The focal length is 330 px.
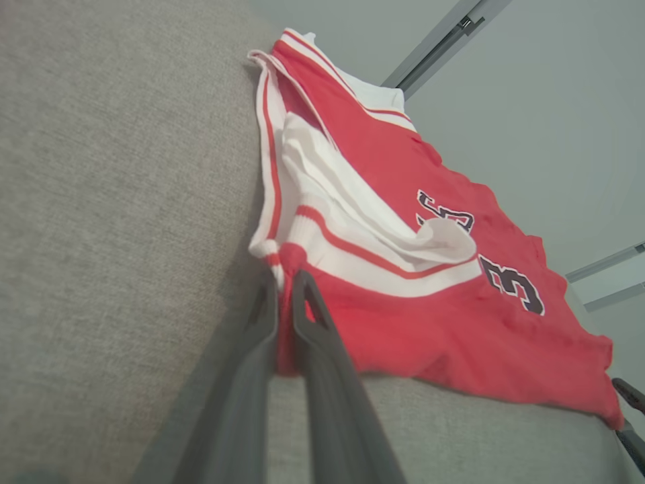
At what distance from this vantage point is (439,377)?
16.4 centimetres

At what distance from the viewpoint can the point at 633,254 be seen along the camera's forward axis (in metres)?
1.07

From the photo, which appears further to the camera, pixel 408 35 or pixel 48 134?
pixel 408 35

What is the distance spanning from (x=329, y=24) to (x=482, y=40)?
27.8 centimetres

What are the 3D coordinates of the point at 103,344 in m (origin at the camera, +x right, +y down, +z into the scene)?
(-0.058, 0.027, 0.081)

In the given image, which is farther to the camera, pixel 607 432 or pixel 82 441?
pixel 607 432

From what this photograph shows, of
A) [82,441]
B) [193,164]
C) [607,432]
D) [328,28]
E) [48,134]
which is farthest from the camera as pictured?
[328,28]

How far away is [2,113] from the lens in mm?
90

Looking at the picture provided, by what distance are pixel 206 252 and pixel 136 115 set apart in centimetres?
6.2

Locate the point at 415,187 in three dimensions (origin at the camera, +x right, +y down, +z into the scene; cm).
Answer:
(6.8, -3.9, 25.3)

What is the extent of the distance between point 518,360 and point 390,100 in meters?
0.23

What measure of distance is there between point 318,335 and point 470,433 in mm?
141

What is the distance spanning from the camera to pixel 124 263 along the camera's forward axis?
0.308 feet

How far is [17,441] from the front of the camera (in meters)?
0.06

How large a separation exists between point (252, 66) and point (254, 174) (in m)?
0.10

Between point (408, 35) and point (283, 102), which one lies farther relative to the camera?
point (408, 35)

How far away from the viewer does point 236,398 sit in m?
0.06

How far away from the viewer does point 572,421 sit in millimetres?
245

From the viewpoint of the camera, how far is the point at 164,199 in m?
0.11

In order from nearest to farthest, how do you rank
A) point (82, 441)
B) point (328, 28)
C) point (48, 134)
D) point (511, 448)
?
point (82, 441), point (48, 134), point (511, 448), point (328, 28)

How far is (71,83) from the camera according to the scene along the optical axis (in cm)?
11.0

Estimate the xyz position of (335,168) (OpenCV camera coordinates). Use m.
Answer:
(0.006, -0.034, 0.159)

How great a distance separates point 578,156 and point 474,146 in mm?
257
